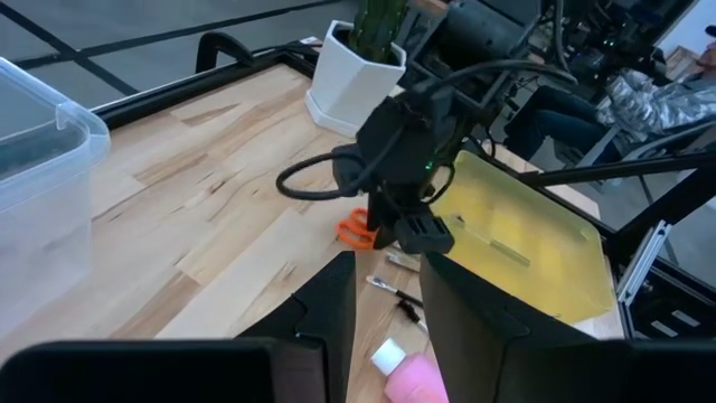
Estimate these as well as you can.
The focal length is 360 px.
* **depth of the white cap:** 0.331m
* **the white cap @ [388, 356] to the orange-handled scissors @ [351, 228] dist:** 0.172m
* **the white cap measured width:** 0.026m
